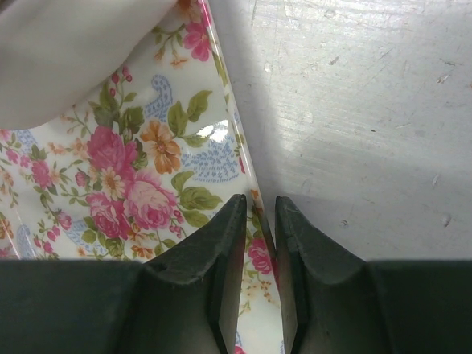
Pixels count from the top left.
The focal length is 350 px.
If the robot's leftward approach in the camera view was meant to end in line with the dough, which error did it make, overshot or stopped short? Answer: Stopped short
For the dough to come late in a sideways sweep across the picture, which side should the sweep start on, left or right? Answer: Right
